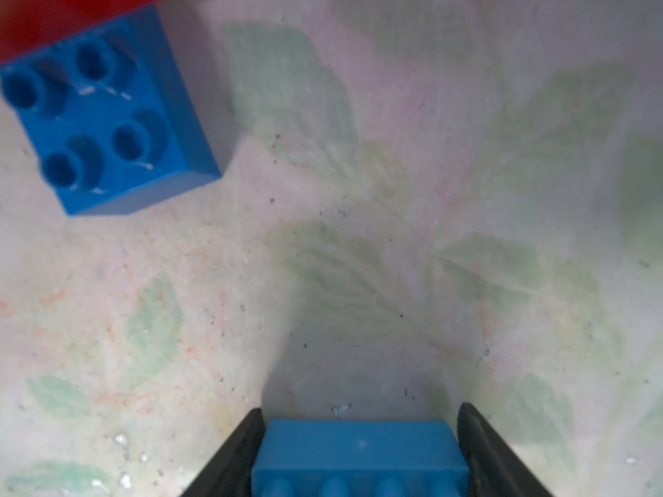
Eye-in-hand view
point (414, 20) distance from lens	80 millimetres
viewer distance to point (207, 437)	100 millimetres
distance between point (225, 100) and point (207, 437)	104 millimetres
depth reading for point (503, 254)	87 millimetres
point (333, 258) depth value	90 millimetres
